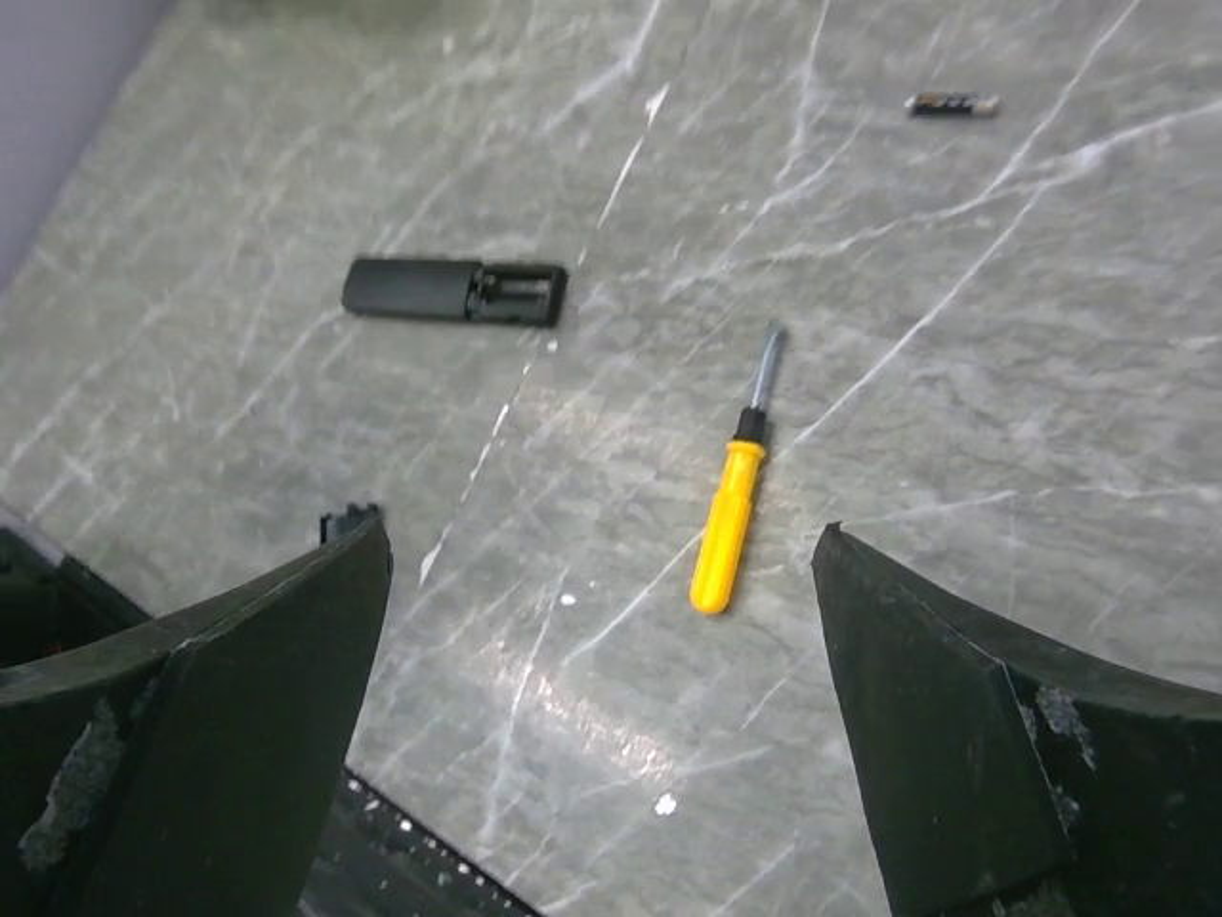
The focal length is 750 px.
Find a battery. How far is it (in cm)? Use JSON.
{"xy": [927, 104], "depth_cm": 38.7}
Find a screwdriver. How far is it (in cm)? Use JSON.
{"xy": [745, 453], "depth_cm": 35.7}
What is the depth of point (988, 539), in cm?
32.5
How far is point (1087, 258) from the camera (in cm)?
34.2
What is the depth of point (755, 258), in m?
0.398
